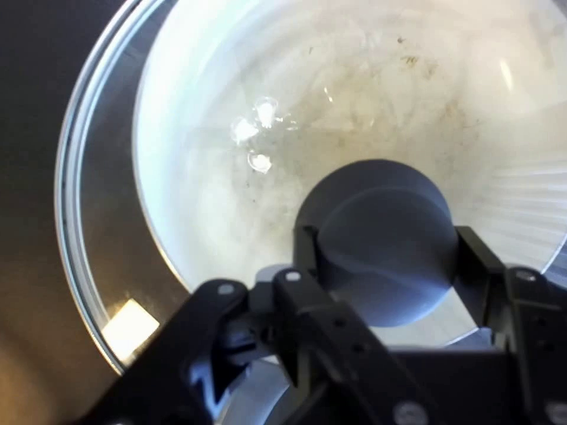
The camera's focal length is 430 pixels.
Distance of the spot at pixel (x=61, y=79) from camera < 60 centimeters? yep
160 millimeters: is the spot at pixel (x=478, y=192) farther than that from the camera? yep
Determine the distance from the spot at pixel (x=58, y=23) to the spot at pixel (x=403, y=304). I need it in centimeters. 29.1 centimeters
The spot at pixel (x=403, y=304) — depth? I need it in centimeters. 15.0 centimeters
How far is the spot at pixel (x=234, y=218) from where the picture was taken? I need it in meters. 0.327 meters
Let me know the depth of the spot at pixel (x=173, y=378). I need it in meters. 0.086 meters
